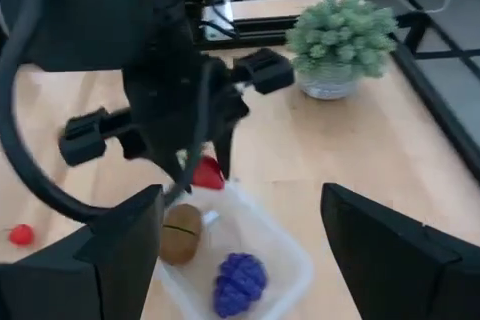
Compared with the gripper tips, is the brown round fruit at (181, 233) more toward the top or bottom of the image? The brown round fruit at (181, 233) is nearer the bottom of the image than the gripper tips.
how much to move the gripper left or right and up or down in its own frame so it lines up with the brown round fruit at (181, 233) Move 0.041 metres to the left and 0.151 metres down.
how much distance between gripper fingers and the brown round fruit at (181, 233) I estimate 0.243 metres.
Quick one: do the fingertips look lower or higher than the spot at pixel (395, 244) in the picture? The fingertips are higher in the picture.
